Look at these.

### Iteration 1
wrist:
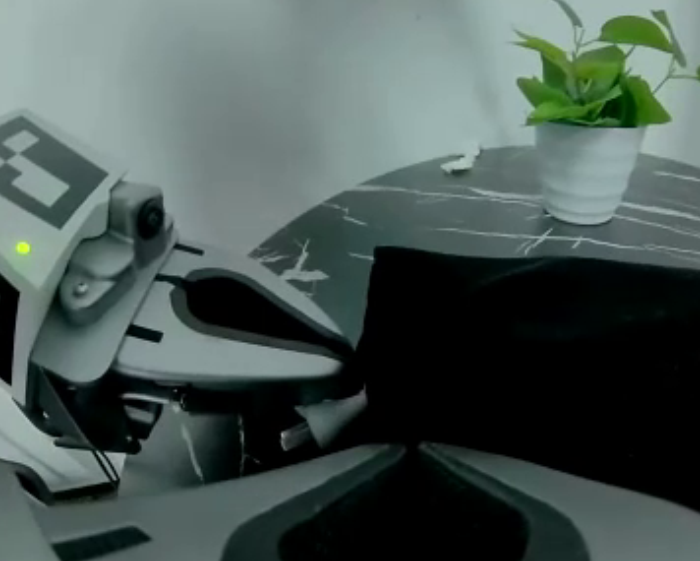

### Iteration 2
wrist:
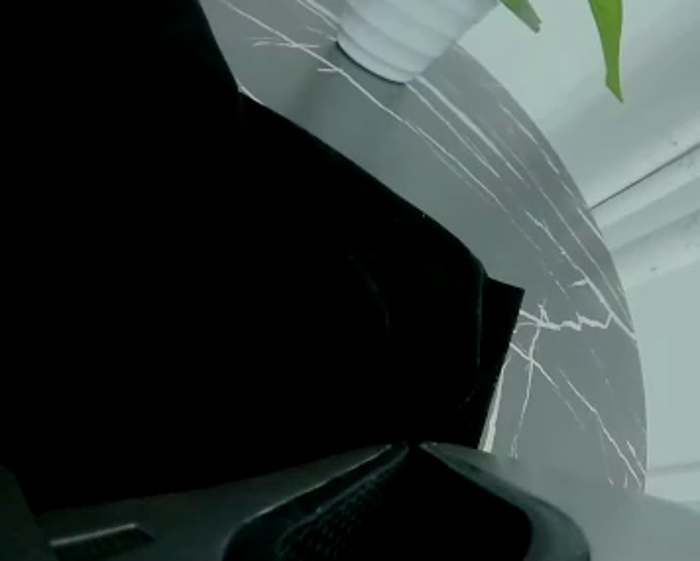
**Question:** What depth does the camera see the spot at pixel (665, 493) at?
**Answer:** Approximately 0.402 m.

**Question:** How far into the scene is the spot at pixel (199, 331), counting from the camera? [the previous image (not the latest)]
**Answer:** Approximately 0.124 m.

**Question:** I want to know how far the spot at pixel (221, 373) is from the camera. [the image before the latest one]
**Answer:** Approximately 0.114 m.

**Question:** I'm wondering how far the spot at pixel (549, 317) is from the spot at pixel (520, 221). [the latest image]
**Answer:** Approximately 0.086 m.

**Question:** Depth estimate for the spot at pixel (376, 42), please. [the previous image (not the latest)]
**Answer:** Approximately 0.383 m.

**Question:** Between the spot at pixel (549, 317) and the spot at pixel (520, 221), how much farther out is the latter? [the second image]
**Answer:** Approximately 0.037 m.

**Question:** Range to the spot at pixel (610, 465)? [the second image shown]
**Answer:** Approximately 0.148 m.

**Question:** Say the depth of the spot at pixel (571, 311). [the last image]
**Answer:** Approximately 0.201 m.

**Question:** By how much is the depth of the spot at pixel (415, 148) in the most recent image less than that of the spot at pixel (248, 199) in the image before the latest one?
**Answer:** 0.289 m.

